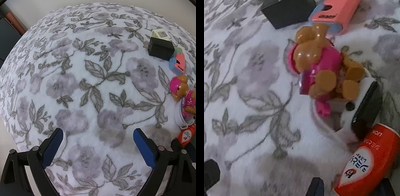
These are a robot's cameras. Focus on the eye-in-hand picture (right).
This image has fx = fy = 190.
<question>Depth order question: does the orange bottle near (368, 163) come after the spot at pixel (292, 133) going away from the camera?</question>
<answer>no</answer>
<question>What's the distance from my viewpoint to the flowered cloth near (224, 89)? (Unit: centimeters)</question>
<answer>Maybe 21.3 centimeters.</answer>
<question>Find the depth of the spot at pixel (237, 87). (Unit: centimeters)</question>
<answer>The depth is 20.3 centimeters.</answer>
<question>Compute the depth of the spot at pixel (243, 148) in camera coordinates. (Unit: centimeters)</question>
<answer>The camera is 16.8 centimeters from the spot at pixel (243, 148).</answer>
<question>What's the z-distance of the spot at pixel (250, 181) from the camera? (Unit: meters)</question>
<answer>0.152 meters or so.</answer>
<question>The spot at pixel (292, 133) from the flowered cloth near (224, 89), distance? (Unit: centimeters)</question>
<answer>It comes to 11.2 centimeters.</answer>
